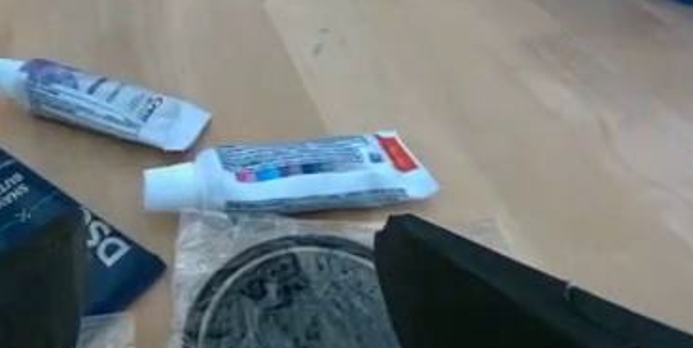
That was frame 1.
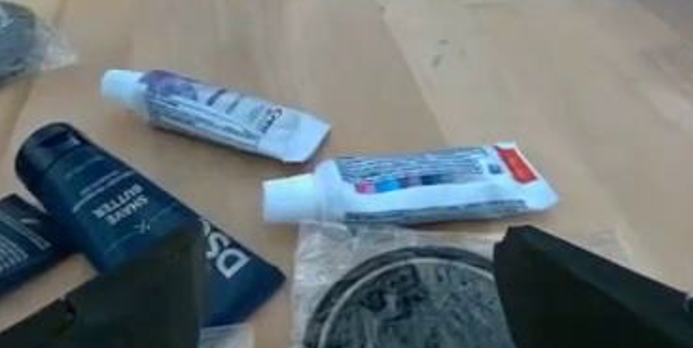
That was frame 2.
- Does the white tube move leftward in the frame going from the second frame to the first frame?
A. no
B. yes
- B. yes
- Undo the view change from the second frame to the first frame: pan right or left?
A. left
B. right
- A. left
